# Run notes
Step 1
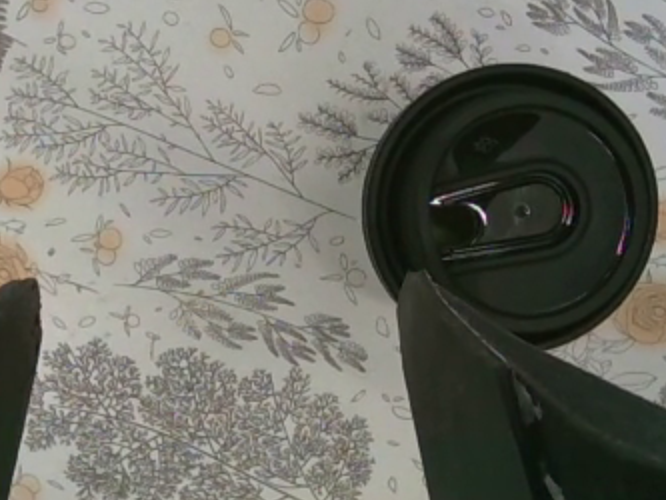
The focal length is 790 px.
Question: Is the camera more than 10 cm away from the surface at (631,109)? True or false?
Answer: True

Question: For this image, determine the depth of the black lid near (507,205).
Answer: 24.0 cm

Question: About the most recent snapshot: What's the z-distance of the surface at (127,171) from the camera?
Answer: 32.6 cm

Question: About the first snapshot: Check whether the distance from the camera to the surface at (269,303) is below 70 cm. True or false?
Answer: True

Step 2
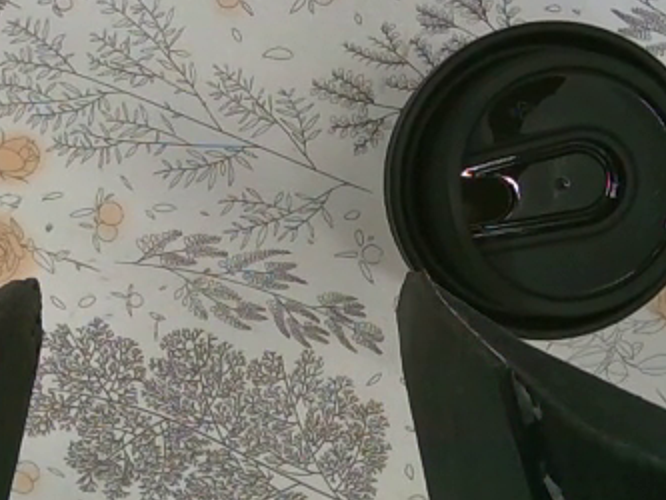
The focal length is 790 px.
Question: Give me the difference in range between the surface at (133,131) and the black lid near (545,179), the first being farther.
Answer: 8.5 cm

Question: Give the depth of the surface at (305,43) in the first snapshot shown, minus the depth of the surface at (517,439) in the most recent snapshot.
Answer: 23.1 cm

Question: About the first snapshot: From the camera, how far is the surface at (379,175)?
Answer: 24.3 cm

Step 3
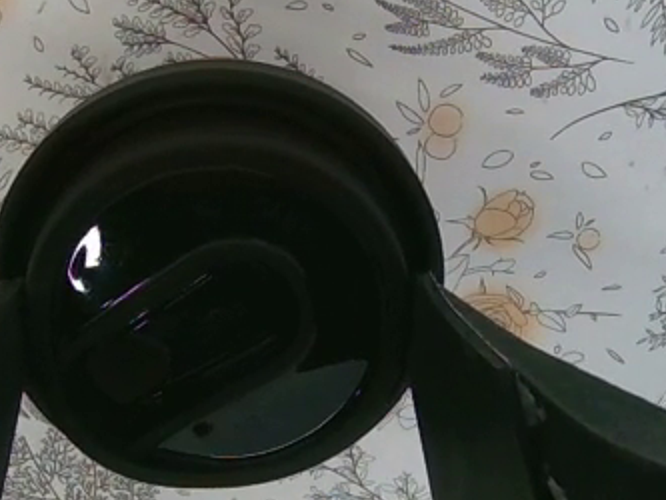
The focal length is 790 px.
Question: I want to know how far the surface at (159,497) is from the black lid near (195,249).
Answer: 18.3 cm

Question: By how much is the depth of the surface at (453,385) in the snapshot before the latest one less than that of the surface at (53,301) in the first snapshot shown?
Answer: 20.8 cm

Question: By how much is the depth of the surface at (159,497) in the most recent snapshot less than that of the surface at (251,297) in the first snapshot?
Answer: 5.1 cm

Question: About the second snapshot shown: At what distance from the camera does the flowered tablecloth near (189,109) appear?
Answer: 30.5 cm

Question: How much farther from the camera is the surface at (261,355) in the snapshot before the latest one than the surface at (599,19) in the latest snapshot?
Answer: 8.8 cm

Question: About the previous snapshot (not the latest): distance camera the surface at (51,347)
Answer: 31.5 cm

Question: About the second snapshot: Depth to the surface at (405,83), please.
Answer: 31.1 cm

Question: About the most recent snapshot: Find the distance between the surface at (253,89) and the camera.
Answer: 13.3 cm

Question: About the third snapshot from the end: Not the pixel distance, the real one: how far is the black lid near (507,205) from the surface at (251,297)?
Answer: 13.5 cm

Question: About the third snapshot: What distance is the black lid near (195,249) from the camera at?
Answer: 13.2 cm

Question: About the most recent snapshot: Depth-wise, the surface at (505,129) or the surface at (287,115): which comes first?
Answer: The surface at (287,115)

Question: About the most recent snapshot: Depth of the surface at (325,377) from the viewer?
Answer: 14.9 cm

